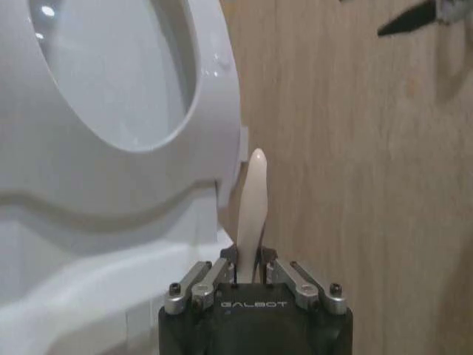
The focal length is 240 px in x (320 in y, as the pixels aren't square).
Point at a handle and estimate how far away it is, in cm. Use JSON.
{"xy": [253, 200], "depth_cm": 17.8}
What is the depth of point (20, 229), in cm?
23.4
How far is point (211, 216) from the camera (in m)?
0.413
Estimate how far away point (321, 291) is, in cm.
12.4
